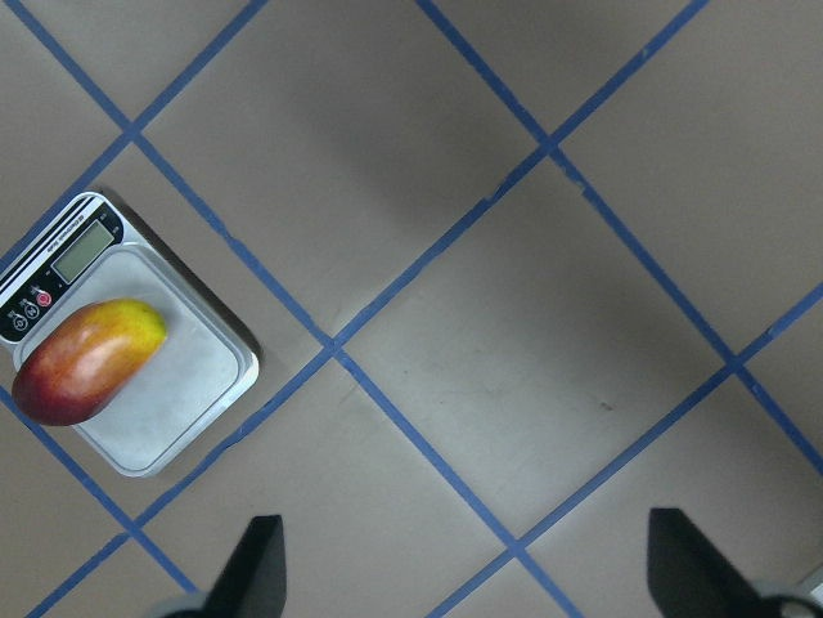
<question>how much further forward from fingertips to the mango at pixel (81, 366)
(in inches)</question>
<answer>About 10 in</answer>
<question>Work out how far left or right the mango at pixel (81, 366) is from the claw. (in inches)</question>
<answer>Left 10 in</answer>
